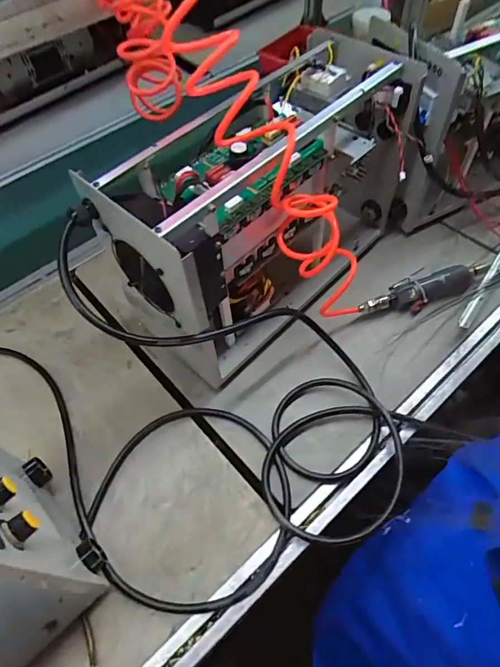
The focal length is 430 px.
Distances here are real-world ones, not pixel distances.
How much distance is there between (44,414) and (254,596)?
404mm

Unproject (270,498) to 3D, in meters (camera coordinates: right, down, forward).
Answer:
(0.027, 0.222, 0.581)

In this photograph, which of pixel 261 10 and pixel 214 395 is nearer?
pixel 214 395

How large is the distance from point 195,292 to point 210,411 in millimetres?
246

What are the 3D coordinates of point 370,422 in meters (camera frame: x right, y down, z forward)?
(0.176, 0.129, 0.630)

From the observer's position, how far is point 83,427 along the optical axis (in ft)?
2.174

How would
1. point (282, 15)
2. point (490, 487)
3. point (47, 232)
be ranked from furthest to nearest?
point (282, 15) → point (47, 232) → point (490, 487)

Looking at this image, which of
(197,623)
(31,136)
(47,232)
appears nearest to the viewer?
(197,623)

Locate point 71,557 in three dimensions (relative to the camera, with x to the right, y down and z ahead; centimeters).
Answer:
(-21.2, 26.5, 51.2)

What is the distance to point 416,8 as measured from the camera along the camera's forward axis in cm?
100.3

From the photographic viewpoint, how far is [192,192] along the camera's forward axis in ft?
1.728

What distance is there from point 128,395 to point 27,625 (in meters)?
0.305

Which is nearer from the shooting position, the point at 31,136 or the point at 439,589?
the point at 439,589

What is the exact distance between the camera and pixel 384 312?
734mm

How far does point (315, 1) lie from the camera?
113.4 centimetres

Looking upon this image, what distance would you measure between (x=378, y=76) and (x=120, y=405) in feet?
1.952

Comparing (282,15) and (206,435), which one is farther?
(282,15)

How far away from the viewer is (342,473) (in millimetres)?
591

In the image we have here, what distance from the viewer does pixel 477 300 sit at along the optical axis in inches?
27.69

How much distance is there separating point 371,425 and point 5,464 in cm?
49.5

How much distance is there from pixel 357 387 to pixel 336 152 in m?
0.338

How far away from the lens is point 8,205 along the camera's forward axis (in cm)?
99.0

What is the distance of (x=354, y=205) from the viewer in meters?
0.797
